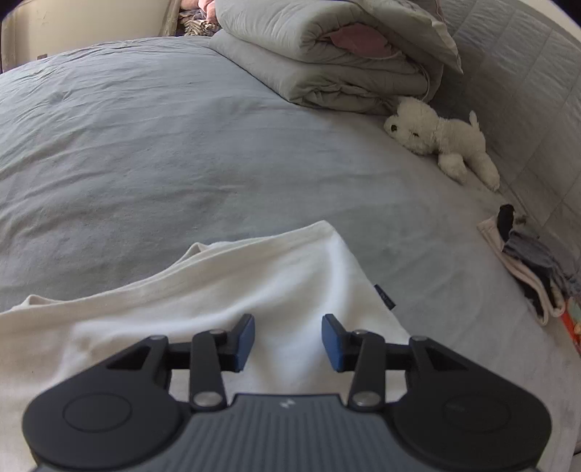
Camera distance of the spot at (448, 158)? -> Somewhere near 45.5 centimetres.
Estimate how far from the lens the spot at (382, 265) is. -> It's roughly 25.3 centimetres from the lens.
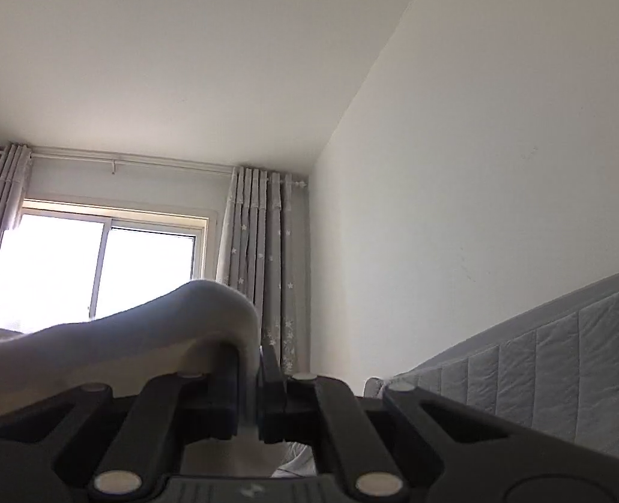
Camera distance of the spot at (371, 171)? -> Somewhere near 214.8 centimetres.
Estimate how far from the lens the spot at (565, 96) is. -> It's roughly 96.1 centimetres from the lens.
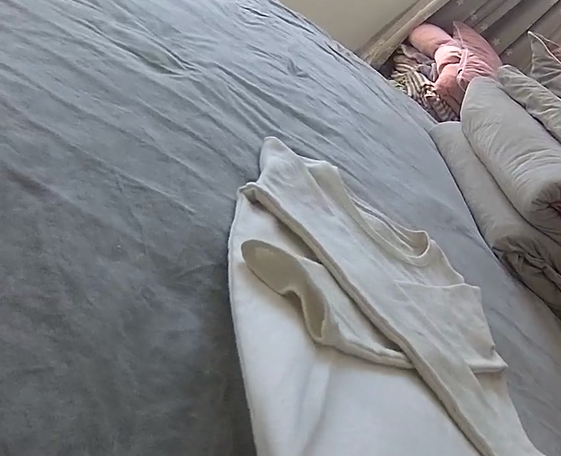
Camera distance of the spot at (52, 17)? -> Somewhere near 47.1 centimetres.
Estimate how far from the lens the spot at (142, 327) is. -> It's roughly 26.0 centimetres from the lens.
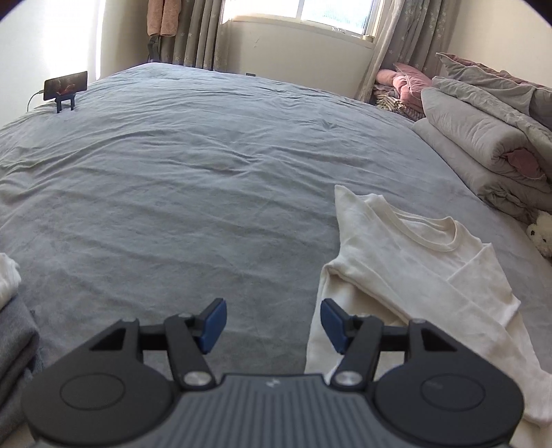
Camera distance of the spot at (321, 134)? -> Somewhere near 55.0 centimetres.
Estimate how far from the lens the spot at (407, 270) is. -> It's roughly 25.4 centimetres from the lens.
